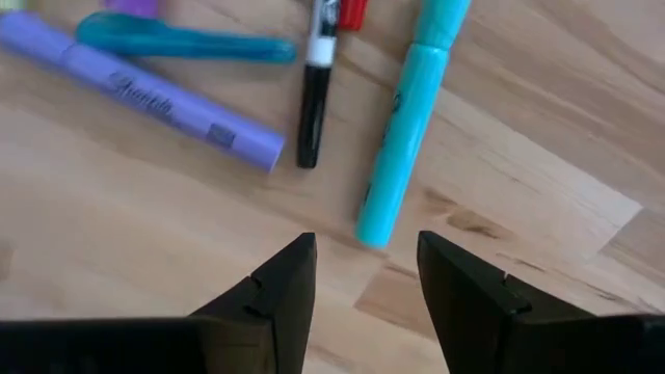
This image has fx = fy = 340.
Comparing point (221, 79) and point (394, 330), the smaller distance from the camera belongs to point (221, 79).
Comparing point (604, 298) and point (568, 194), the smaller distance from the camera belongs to point (568, 194).
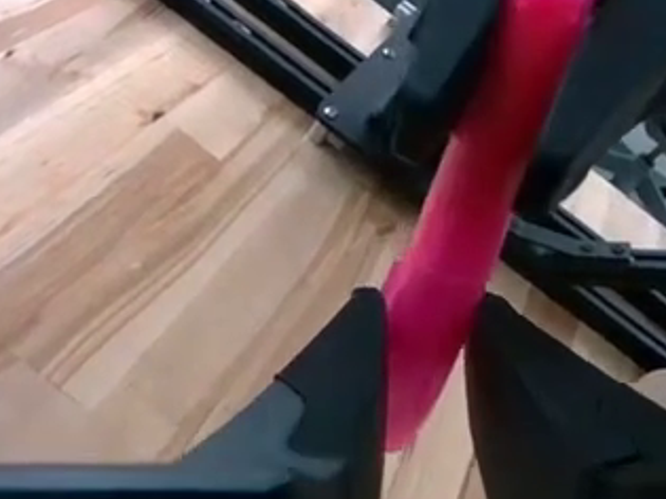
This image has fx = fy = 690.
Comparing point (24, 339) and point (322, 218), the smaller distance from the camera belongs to point (24, 339).
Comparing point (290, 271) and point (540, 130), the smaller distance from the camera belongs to point (540, 130).
